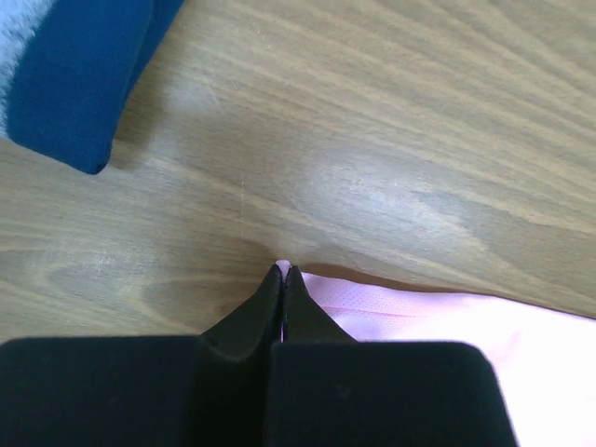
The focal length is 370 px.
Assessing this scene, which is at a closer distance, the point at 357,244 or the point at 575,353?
the point at 357,244

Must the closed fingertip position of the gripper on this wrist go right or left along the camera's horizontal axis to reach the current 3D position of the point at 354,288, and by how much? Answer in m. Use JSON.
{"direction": "right", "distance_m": 0.032}

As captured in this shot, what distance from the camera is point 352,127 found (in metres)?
0.155

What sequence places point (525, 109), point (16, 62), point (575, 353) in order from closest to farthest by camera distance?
point (16, 62)
point (525, 109)
point (575, 353)

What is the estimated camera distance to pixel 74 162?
0.109 meters

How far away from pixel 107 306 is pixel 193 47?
4.32 inches

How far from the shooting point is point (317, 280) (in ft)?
0.545

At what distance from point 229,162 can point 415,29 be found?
0.314ft

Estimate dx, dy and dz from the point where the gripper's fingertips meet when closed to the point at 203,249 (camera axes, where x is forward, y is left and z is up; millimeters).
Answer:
(5, 35, 10)

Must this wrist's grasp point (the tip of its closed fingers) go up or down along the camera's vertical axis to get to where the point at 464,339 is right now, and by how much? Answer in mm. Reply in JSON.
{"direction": "down", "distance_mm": 40}

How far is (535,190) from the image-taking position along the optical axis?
0.596 feet

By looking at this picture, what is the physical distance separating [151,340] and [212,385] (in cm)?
1.3

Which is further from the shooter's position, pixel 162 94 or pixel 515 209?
pixel 515 209

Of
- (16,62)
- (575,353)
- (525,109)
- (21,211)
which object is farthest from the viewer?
(575,353)

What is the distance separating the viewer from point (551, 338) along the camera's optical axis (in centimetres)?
20.4

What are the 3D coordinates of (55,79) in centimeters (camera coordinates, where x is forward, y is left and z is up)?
(9.8, 6.6, 4.0)

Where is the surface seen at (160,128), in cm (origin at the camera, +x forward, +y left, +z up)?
(14.0, 5.4, 3.8)

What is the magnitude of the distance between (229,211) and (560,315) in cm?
19.0

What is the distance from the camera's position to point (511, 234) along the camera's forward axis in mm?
185

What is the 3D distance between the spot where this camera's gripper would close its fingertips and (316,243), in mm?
23

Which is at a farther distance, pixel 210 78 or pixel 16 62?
pixel 210 78

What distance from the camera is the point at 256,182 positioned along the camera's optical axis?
152 millimetres

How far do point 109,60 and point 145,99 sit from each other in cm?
3.7

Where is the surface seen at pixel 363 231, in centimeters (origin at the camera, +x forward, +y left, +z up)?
(16.7, -2.9, -0.2)

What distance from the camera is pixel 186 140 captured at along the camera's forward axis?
0.469 feet

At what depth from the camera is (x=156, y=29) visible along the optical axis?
0.122 metres
